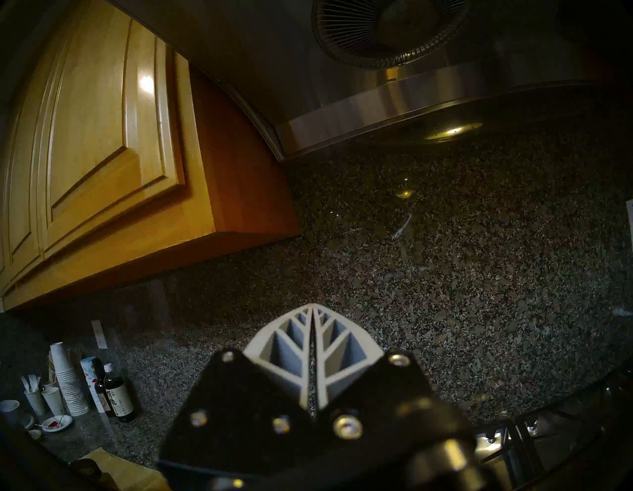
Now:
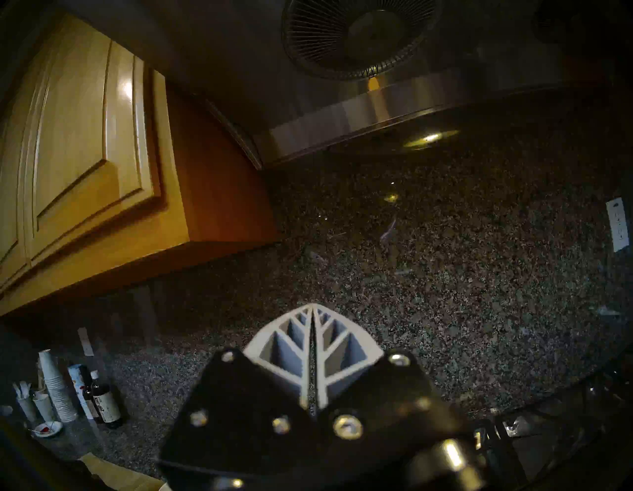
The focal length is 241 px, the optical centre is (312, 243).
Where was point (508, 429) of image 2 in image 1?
[528, 429]
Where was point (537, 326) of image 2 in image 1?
[560, 326]
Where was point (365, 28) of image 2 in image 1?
[398, 14]
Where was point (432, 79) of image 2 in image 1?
[461, 69]
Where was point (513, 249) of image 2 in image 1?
[541, 246]
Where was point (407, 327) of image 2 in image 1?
[431, 325]
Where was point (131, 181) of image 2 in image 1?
[154, 168]
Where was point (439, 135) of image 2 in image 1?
[466, 127]
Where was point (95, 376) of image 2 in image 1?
[108, 369]
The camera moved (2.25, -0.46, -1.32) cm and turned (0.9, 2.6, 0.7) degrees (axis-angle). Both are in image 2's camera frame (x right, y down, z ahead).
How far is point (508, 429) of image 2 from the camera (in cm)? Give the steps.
In image 1: (528, 429)
Lens distortion: too large to triangulate
Depth ≈ 33.2 cm
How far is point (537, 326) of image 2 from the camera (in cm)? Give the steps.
In image 1: (560, 326)
Lens distortion: too large to triangulate
Depth ≈ 40.1 cm
